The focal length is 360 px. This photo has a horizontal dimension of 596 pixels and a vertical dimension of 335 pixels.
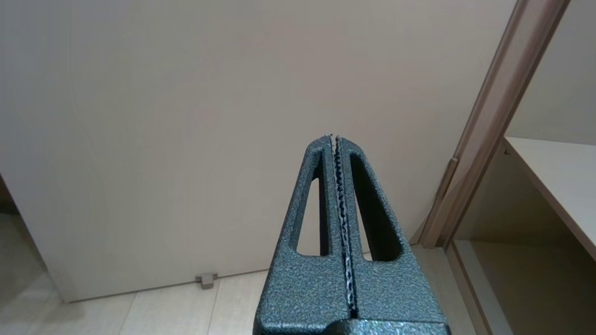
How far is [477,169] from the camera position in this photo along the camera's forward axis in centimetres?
86.1

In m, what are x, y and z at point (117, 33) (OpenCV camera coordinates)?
(-0.261, -0.195, 0.519)

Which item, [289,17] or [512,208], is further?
[512,208]

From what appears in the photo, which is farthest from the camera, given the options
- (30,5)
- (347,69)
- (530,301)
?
(530,301)

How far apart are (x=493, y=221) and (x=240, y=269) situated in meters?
0.692

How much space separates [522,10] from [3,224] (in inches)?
53.20

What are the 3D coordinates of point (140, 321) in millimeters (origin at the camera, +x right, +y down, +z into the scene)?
(-352, 345, 805)

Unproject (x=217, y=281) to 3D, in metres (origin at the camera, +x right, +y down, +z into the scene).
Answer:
(-0.198, 0.282, 0.891)

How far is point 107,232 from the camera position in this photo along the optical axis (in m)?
0.719

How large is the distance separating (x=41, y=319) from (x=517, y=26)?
3.767ft

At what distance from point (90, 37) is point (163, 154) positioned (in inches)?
8.66

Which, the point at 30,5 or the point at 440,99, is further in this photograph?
the point at 440,99

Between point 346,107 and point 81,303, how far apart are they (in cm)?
74.9

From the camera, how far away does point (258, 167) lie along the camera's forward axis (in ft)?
2.374

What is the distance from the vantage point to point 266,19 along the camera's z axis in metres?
0.556

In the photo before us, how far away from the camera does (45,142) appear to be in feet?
1.921

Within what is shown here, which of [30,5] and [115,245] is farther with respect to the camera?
[115,245]

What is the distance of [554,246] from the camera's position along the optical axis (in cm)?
102.7

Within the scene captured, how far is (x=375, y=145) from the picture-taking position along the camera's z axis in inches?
30.14

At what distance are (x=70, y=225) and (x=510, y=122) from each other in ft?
3.006

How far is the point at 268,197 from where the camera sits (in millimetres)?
777

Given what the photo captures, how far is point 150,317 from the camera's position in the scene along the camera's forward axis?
815 millimetres

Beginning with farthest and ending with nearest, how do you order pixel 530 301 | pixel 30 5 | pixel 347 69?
pixel 530 301, pixel 347 69, pixel 30 5
